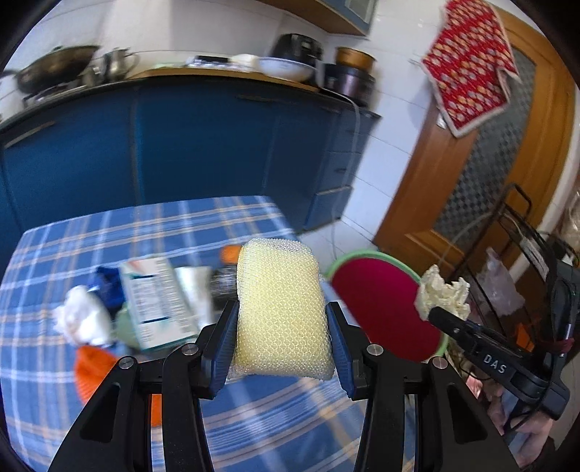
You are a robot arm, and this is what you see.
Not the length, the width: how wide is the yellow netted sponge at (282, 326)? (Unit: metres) 0.043 metres.
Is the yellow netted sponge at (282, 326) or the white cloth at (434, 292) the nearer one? The yellow netted sponge.
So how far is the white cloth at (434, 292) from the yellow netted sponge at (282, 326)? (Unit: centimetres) 16.9 centimetres.
